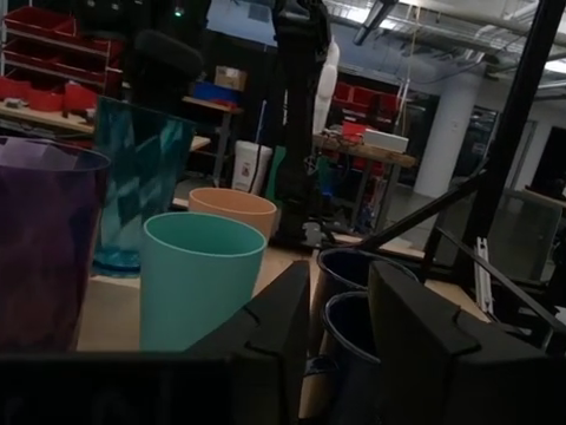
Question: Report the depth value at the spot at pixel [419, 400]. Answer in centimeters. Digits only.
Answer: 7.0

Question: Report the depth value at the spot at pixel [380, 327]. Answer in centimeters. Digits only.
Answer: 9.2

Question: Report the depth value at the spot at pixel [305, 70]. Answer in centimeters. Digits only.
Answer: 61.9

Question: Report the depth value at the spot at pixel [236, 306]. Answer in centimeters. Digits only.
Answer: 24.1

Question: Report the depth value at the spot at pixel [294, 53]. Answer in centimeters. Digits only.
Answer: 61.1

